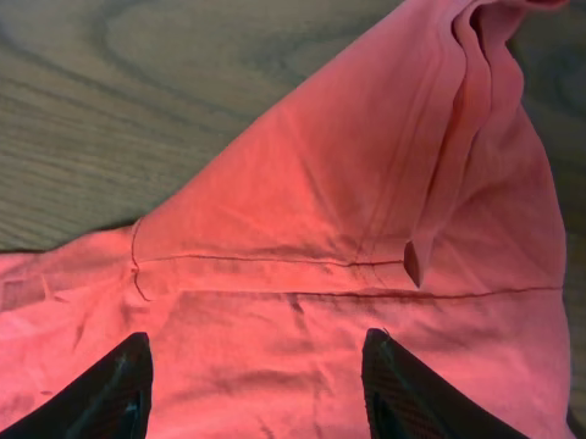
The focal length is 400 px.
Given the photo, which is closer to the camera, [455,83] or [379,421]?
[379,421]

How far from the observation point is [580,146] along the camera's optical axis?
193mm

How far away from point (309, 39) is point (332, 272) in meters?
0.122

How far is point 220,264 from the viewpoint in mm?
188

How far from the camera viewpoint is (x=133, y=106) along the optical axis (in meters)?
0.216

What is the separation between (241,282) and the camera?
18.7cm

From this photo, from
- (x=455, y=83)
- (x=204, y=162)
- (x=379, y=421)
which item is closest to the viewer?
(x=379, y=421)

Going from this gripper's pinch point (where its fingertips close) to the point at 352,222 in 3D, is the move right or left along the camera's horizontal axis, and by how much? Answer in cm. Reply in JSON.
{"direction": "right", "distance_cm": 3.6}

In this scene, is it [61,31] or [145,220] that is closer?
[145,220]

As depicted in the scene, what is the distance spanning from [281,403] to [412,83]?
0.164m

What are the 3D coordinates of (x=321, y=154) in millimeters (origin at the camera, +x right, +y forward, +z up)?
(13, 191, 31)

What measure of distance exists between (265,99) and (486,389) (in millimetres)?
169

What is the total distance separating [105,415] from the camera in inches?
2.55

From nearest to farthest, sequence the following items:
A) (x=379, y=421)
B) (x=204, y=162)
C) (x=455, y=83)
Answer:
(x=379, y=421) < (x=455, y=83) < (x=204, y=162)

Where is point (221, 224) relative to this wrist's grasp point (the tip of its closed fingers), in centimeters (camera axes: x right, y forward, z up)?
(-2.6, 9.7, 3.2)

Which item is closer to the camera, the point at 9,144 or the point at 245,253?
the point at 245,253

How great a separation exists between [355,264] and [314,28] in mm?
125

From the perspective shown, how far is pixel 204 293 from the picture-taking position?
7.78 inches

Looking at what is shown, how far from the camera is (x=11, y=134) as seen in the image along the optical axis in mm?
222

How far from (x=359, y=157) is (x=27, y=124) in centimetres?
19.4

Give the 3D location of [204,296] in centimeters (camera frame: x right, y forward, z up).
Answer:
(-4.5, 19.8, -3.9)

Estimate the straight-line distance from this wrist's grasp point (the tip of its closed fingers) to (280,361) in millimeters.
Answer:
105

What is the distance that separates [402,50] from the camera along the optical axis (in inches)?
7.50

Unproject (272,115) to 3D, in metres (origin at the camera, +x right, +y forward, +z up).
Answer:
(-0.010, 0.195, 0.052)

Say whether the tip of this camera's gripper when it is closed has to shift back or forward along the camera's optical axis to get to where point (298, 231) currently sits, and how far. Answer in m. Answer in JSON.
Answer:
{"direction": "forward", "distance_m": 0.093}

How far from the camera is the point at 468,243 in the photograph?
18.2 centimetres

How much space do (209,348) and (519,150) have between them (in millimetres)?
170
